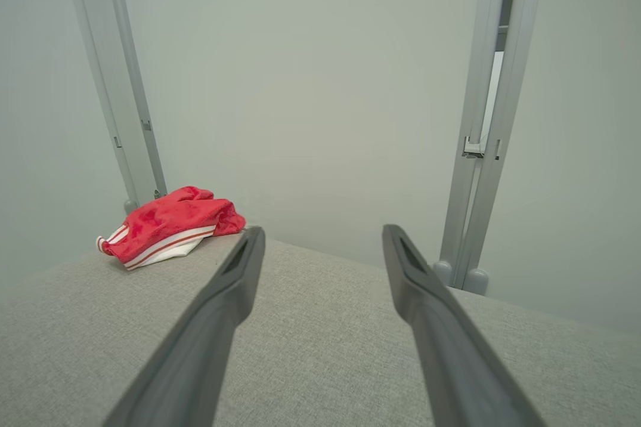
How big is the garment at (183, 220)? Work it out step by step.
Actual size ≈ 19.4 cm
Opposite edges: (107, 254), (229, 201)
Apparent size = sqrt((229 - 107)^2 + (254 - 201)^2) = 133 px
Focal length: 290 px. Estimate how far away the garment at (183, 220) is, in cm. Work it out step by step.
Depth = focal length * actual size / apparent size = 290 * 19.4 / 133 = 42.3 cm
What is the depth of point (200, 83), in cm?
81.9
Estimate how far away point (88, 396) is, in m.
0.227
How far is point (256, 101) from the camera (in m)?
0.740
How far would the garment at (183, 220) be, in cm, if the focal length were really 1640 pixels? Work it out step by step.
Depth = focal length * actual size / apparent size = 1640 * 19.4 / 133 = 239.2 cm
